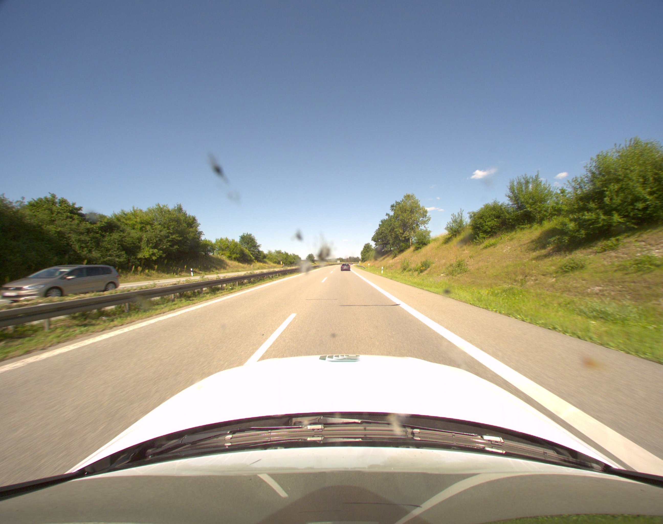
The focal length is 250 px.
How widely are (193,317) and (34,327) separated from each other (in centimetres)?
296

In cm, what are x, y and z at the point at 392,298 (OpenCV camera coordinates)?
(233, 156, 1028)

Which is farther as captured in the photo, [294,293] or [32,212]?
[32,212]

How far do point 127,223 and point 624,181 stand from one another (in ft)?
143

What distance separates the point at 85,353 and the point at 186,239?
41.0 metres

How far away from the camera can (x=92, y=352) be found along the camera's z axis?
422 centimetres

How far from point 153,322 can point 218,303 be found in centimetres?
291

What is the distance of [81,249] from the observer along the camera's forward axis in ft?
75.8

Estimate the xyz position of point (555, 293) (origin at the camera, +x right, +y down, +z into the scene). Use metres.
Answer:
(8.82, 1.31, 9.99)

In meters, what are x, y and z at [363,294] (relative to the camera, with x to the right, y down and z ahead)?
(1.27, 1.57, 11.59)

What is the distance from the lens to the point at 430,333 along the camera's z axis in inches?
205

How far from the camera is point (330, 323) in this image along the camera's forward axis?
20.1ft

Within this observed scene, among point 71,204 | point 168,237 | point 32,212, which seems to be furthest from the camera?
point 168,237

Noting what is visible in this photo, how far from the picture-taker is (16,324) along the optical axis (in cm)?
524

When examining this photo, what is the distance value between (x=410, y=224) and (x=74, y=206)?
1977 inches

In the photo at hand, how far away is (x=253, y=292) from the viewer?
12.7 metres

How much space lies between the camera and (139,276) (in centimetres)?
1619

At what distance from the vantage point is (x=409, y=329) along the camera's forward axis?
564cm

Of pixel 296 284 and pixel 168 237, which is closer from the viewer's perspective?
pixel 296 284

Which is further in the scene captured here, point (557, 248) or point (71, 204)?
point (71, 204)

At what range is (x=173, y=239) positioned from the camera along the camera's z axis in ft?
116

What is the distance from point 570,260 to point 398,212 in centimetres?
4091

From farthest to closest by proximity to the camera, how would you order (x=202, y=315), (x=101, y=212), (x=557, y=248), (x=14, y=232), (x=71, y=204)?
(x=101, y=212), (x=71, y=204), (x=14, y=232), (x=557, y=248), (x=202, y=315)
